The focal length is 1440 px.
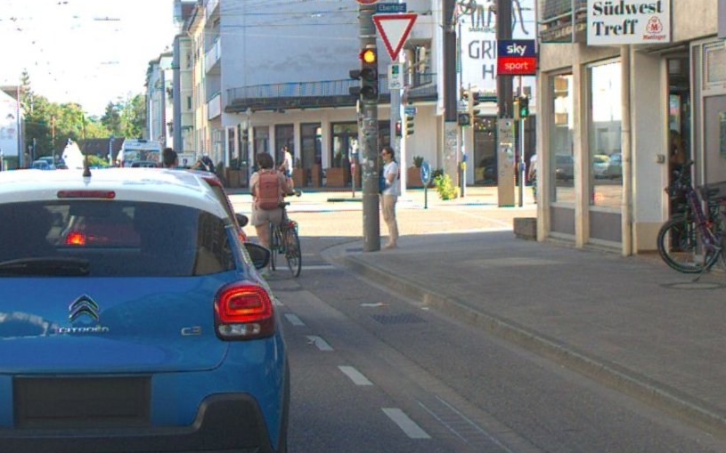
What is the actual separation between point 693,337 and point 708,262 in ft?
16.8

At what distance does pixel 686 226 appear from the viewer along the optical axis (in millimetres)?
16597

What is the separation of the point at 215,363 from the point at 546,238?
18301 mm

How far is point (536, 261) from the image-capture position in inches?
741

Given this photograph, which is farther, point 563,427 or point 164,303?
point 563,427

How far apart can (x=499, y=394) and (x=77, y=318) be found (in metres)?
4.84

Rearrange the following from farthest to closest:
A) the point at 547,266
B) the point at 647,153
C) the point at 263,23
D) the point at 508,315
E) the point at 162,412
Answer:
the point at 263,23, the point at 647,153, the point at 547,266, the point at 508,315, the point at 162,412

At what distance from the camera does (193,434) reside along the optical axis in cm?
550

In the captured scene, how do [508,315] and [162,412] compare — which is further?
[508,315]

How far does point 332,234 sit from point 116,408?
76.5ft

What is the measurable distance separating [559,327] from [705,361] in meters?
2.22

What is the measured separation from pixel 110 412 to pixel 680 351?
6.12 metres

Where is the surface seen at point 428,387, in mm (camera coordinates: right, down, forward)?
(450, 1071, 10197)

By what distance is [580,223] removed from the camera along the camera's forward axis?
71.3 feet

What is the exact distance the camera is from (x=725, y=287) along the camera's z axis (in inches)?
588

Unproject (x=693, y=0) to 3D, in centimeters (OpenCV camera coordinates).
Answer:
(390, -256, 1732)

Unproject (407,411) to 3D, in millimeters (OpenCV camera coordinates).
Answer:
(275, 1107, 9135)

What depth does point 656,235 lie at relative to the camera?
19.3 metres

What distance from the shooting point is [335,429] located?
334 inches

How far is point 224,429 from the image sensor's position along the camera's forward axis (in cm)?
557

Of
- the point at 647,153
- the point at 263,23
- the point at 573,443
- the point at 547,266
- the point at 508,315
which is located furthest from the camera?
the point at 263,23

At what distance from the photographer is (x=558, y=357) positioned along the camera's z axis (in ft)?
37.3
